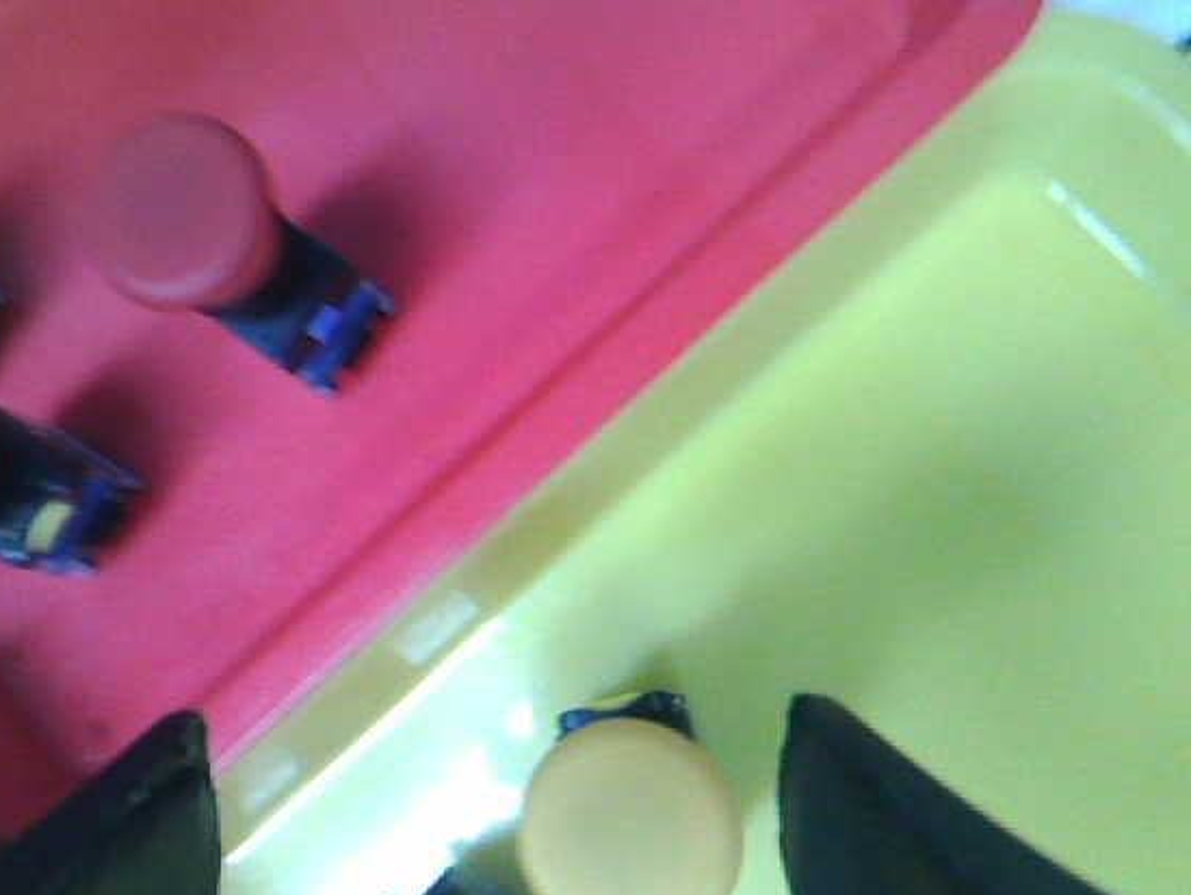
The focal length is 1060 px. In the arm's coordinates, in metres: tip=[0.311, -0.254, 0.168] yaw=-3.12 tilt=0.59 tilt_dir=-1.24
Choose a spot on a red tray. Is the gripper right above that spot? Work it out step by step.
Red tray: pixel (525, 163)
Where the gripper would land: (600, 757)
Offset right in the picture ≈ -0.021 m
Offset up in the picture ≈ 0.147 m
Picture right, in the arm's axes = (cos(yaw), sin(yaw)) = (cos(-3.12), sin(-3.12)) = (-1.000, -0.022)
Picture up, in the arm's axes = (-sin(yaw), cos(yaw)) = (0.022, -1.000)
Move = offset right × picture right + offset up × picture up = -0.021 × (-1.000, -0.022) + 0.147 × (0.022, -1.000) = (0.024, -0.147) m
Target = tip + move = (0.311, -0.254) + (0.024, -0.147) = (0.335, -0.401) m
Length of the move = √(0.024² + (-0.147)²) = 0.149 m
Lined up (within 0.02 m)? 0.149 ≥ 0.02, so no
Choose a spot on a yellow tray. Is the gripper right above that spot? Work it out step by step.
Yellow tray: pixel (899, 497)
Where the gripper would land: (600, 757)
Offset right in the picture ≈ 0.064 m
Offset up in the picture ≈ 0.057 m
Picture right, in the arm's axes = (cos(yaw), sin(yaw)) = (cos(-3.12), sin(-3.12)) = (-1.000, -0.022)
Picture up, in the arm's axes = (-sin(yaw), cos(yaw)) = (0.022, -1.000)
Move = offset right × picture right + offset up × picture up = 0.064 × (-1.000, -0.022) + 0.057 × (0.022, -1.000) = (-0.063, -0.058) m
Target = tip + move = (0.311, -0.254) + (-0.063, -0.058) = (0.248, -0.312) m
Length of the move = √((-0.063)² + (-0.058)²) = 0.086 m
Lined up (within 0.02 m)? 0.086 ≥ 0.02, so no
